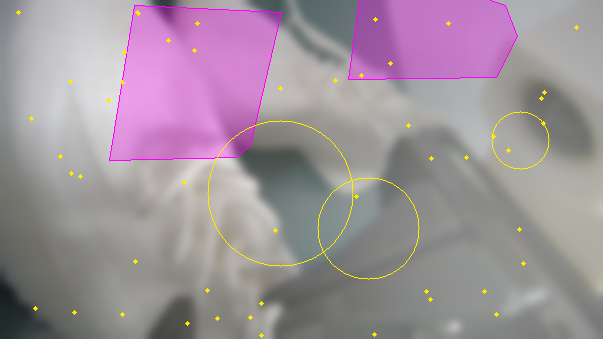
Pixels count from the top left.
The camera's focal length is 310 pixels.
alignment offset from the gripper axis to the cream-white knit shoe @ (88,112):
0.060 m left and 0.047 m up
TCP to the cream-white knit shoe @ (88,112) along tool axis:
0.040 m
